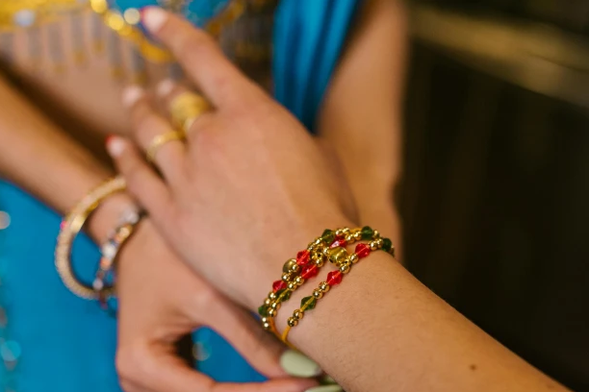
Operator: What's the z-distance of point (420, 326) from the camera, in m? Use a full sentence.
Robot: The camera is separated from point (420, 326) by 0.359 metres.
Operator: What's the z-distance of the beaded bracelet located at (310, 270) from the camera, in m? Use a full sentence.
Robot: The camera is separated from the beaded bracelet located at (310, 270) by 0.385 metres.
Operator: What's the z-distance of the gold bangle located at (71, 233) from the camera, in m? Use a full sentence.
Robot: The camera is separated from the gold bangle located at (71, 233) by 0.464 metres.
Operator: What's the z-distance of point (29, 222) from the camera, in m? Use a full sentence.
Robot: The camera is separated from point (29, 222) by 0.526 metres.
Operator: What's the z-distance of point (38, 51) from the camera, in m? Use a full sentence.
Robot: The camera is separated from point (38, 51) by 0.508 metres.
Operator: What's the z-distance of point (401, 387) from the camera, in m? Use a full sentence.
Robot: The camera is separated from point (401, 387) by 0.356 metres.
